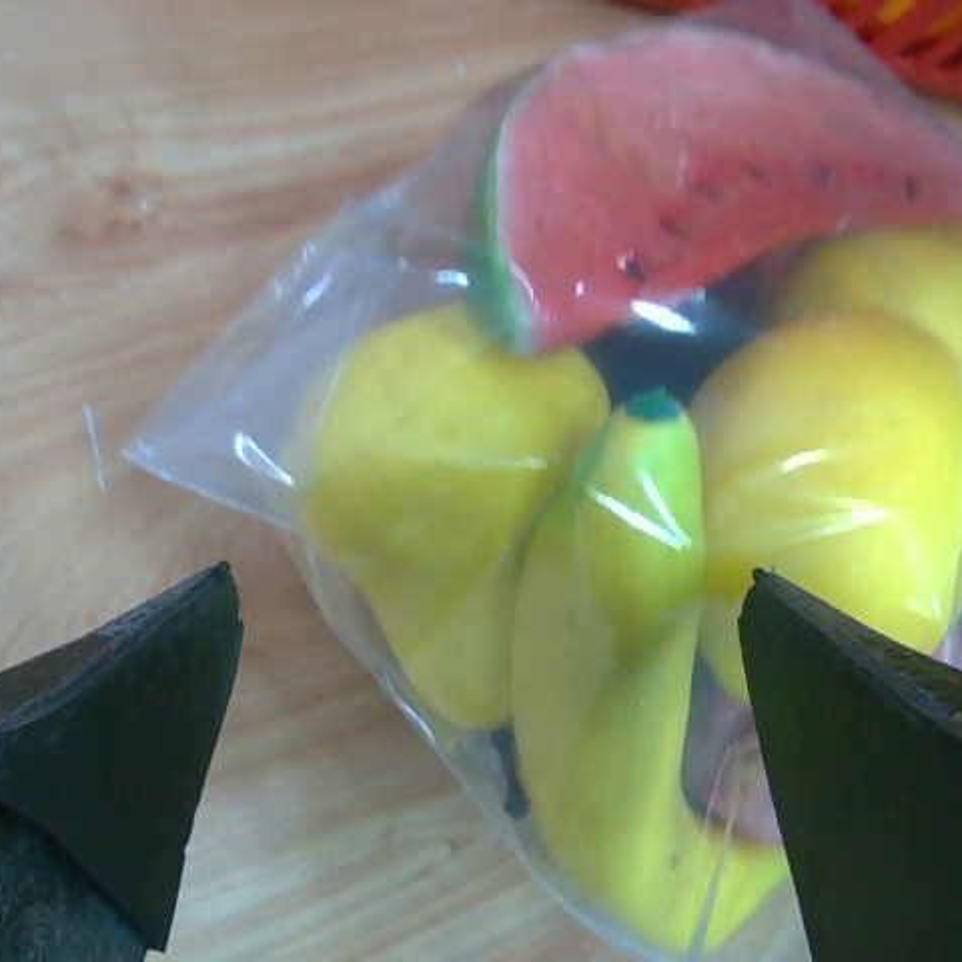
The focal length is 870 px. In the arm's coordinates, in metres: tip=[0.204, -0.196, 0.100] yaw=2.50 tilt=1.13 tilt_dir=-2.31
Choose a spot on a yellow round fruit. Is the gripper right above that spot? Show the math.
Yellow round fruit: at (952, 275)
Where the gripper would land: (474, 599)
Gap right in the image: about 0.114 m
Gap up in the image: about 0.081 m
Image right, in the arm's axes = (cos(yaw), sin(yaw)) = (cos(2.50), sin(2.50)) = (-0.801, 0.598)
Image up, in the arm's axes = (-sin(yaw), cos(yaw)) = (-0.598, -0.801)
Move = gap right * image right + gap up * image up = 0.114 * (-0.801, 0.598) + 0.081 * (-0.598, -0.801) = (-0.140, 0.003) m
New position = tip + move = (0.204, -0.196) + (-0.140, 0.003) = (0.064, -0.193) m
Distance to move = sqrt((-0.140)^2 + 0.003^2) = 0.140 m
Lined up (within 0.02 m)? 0.140 >= 0.02, so no
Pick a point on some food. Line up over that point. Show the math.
Food: at (443, 429)
Where the gripper would land: (474, 599)
Gap right in the image: about -0.009 m
Gap up in the image: about 0.028 m
Image right, in the arm's axes = (cos(yaw), sin(yaw)) = (cos(2.50), sin(2.50)) = (-0.801, 0.598)
Image up, in the arm's axes = (-sin(yaw), cos(yaw)) = (-0.598, -0.801)
Move = gap right * image right + gap up * image up = -0.009 * (-0.801, 0.598) + 0.028 * (-0.598, -0.801) = (-0.010, -0.028) m
New position = tip + move = (0.204, -0.196) + (-0.010, -0.028) = (0.194, -0.224) m
Distance to move = sqrt((-0.010)^2 + (-0.028)^2) = 0.030 m
Lined up before the move (within 0.02 m)? 0.030 >= 0.02, so no
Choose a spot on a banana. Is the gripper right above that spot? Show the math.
Banana: at (680, 880)
Where the gripper would land: (474, 599)
Gap right in the image: about 0.044 m
Gap up in the image: about -0.053 m
Image right, in the arm's axes = (cos(yaw), sin(yaw)) = (cos(2.50), sin(2.50)) = (-0.801, 0.598)
Image up, in the arm's axes = (-sin(yaw), cos(yaw)) = (-0.598, -0.801)
Move = gap right * image right + gap up * image up = 0.044 * (-0.801, 0.598) + (-0.053) * (-0.598, -0.801) = (-0.004, 0.069) m
New position = tip + move = (0.204, -0.196) + (-0.004, 0.069) = (0.200, -0.127) m
Distance to move = sqrt((-0.004)^2 + 0.069^2) = 0.069 m
Lined up (within 0.02 m)? 0.069 >= 0.02, so no
